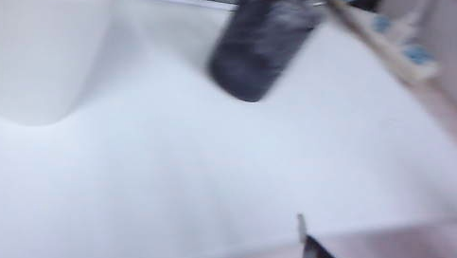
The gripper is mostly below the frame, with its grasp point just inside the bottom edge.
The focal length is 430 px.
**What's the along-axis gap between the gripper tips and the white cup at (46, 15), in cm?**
Around 16.6 cm forward.

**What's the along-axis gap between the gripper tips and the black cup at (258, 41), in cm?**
Around 28.6 cm forward.

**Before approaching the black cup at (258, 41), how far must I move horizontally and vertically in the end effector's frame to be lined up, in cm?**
It's 7.8 cm to the right and 7.2 cm down in the gripper's frame.

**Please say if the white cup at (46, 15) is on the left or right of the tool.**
From what I can see, left.

